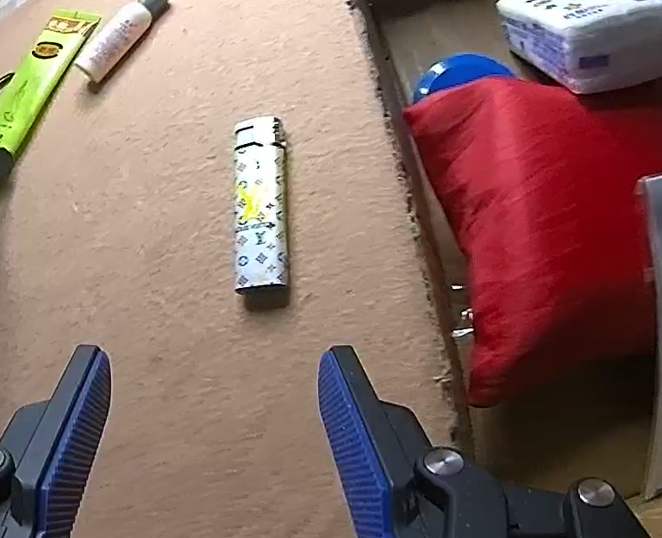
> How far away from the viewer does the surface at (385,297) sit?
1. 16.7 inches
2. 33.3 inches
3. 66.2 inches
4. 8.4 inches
4
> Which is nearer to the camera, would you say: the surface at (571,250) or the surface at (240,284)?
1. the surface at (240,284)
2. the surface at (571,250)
2
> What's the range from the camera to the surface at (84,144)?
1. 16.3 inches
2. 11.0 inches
2
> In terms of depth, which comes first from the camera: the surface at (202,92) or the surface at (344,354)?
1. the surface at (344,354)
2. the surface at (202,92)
1
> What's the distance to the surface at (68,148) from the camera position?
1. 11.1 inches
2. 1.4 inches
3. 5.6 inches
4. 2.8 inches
1
